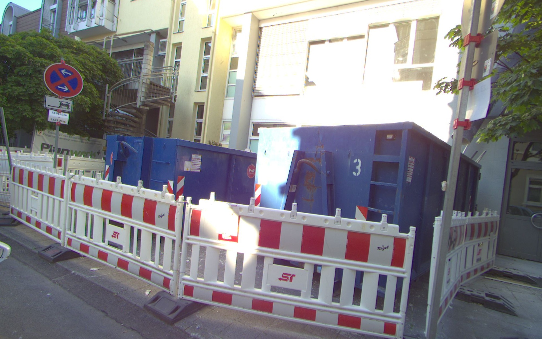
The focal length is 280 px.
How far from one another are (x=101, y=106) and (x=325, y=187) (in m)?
10.0

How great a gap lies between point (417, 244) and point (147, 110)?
9685 millimetres

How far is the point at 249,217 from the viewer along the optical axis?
20.6 ft

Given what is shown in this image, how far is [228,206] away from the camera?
5.56m

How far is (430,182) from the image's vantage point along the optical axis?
3.76 metres

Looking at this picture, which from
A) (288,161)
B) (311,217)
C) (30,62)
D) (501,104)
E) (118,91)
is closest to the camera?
(501,104)

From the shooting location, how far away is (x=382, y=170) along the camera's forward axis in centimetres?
336

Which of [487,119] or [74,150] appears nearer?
[487,119]

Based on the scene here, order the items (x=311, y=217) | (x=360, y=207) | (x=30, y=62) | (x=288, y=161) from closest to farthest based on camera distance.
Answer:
(x=360, y=207)
(x=311, y=217)
(x=288, y=161)
(x=30, y=62)

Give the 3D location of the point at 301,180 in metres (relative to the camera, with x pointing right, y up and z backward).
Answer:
(0.41, -0.05, -3.99)

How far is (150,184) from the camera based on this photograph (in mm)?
4832

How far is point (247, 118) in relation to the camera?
12.2 m

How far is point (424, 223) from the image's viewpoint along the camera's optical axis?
3.73 meters

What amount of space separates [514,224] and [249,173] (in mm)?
7002

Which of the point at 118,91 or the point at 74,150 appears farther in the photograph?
the point at 118,91

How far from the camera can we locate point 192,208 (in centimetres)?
493

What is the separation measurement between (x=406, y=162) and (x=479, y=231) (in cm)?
259

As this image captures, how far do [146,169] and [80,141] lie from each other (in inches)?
321

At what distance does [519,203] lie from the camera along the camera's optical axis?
7.22 metres

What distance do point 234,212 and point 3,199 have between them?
193 inches

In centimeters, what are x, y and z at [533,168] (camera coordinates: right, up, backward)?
(668, 20, -711)

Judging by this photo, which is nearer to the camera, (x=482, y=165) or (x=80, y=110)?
(x=482, y=165)

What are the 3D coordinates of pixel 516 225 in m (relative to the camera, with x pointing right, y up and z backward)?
(6.33, -1.22, -7.22)
